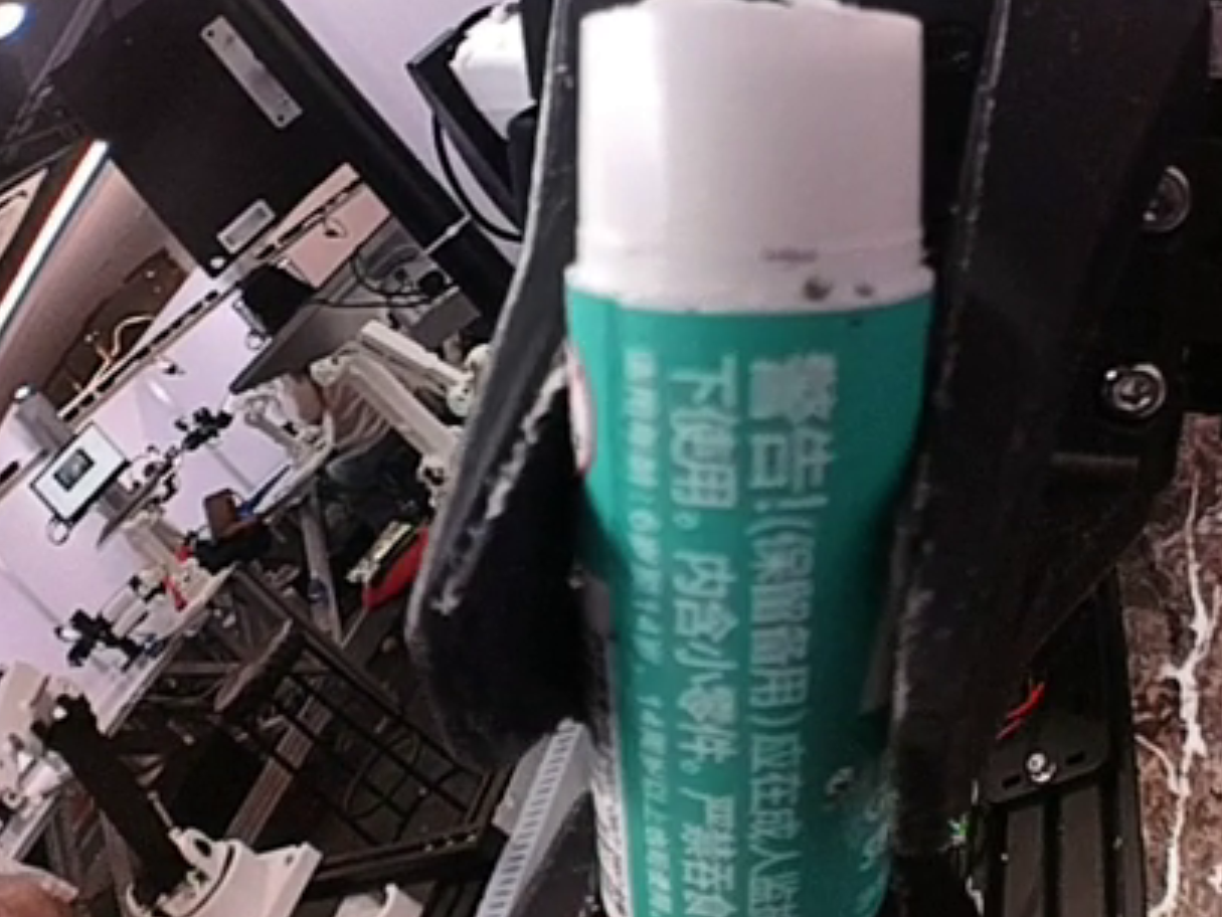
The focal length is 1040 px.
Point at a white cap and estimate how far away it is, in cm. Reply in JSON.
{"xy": [749, 125], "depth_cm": 5.5}
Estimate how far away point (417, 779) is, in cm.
245.0
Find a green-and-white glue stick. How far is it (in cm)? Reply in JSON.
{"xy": [749, 288], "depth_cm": 5.5}
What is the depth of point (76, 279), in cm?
403.3
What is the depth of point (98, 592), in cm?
294.3
